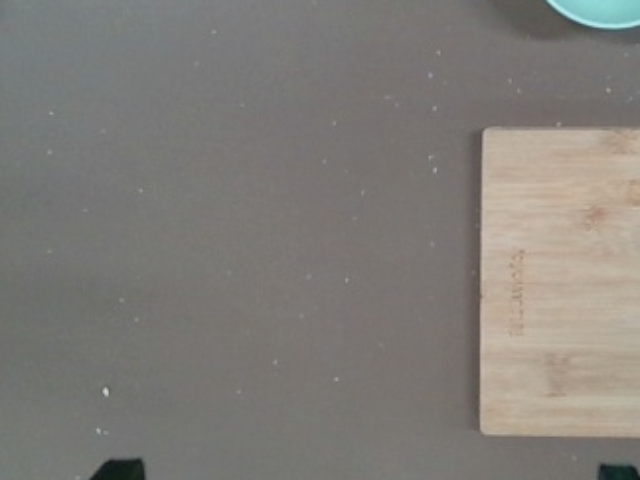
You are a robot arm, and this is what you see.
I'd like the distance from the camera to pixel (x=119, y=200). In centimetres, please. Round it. 60 cm
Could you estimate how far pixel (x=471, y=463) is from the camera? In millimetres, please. 612 mm
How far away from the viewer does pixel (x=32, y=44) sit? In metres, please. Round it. 0.58 m
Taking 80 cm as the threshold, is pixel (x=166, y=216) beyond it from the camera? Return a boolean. False
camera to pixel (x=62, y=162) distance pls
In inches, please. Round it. 24 in
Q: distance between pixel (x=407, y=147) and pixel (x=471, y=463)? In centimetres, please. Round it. 26 cm
